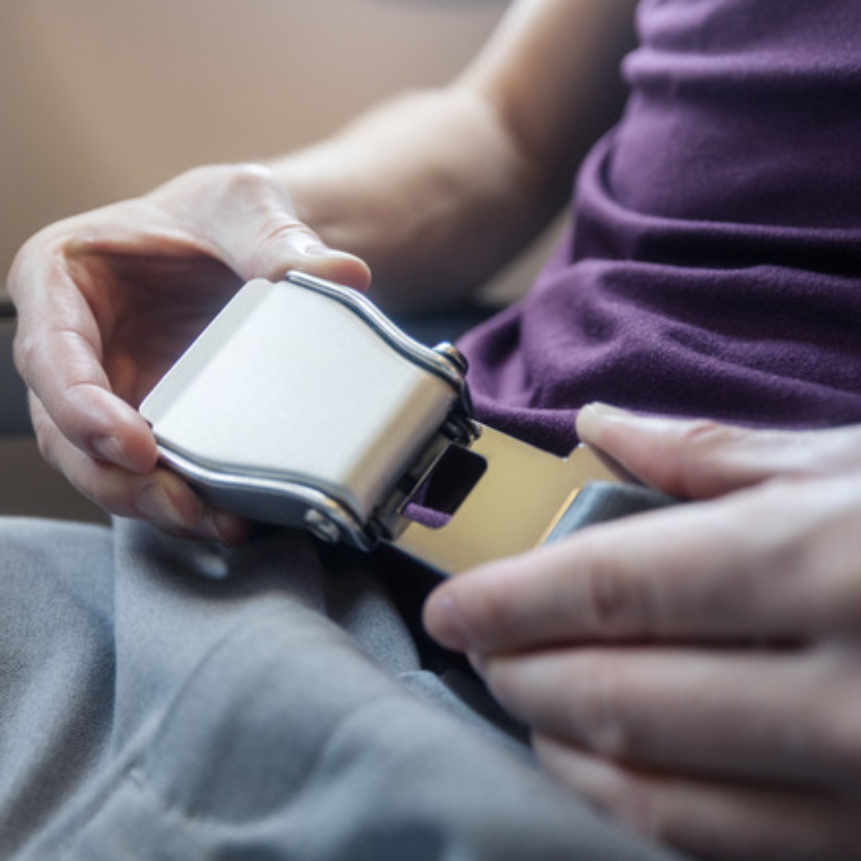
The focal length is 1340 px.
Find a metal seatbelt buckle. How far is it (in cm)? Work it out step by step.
Position in the image: (362, 433)
Edge pixels: (173, 366), (665, 504)
Span in pixels = √((665 - 173)² + (504 - 366)²) = 511 px
Actual span ≈ 9.4 cm
Depth = focal length × actual span / span in pixels = 1340 × 9.4 / 511 = 24.6 cm
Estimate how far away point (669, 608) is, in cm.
19.7
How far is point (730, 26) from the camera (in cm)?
29.5
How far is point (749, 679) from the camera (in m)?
0.189
